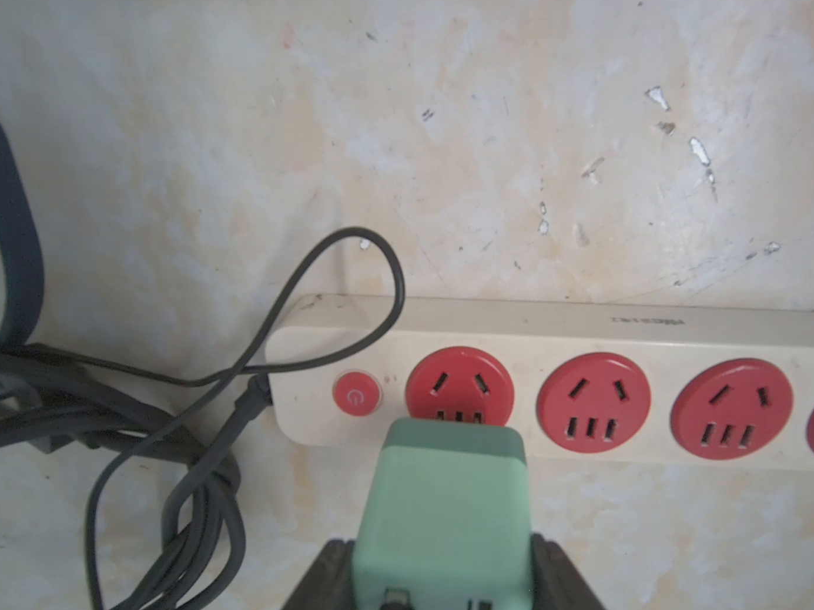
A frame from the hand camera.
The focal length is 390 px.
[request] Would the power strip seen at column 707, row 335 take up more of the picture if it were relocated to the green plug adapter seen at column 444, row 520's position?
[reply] Yes.
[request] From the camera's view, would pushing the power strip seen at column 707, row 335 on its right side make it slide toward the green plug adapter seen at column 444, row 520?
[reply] Yes.
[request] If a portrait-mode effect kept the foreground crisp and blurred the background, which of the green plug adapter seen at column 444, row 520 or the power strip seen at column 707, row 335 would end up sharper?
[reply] The green plug adapter.
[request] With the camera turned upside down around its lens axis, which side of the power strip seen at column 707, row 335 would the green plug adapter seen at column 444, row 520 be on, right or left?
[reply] Right.
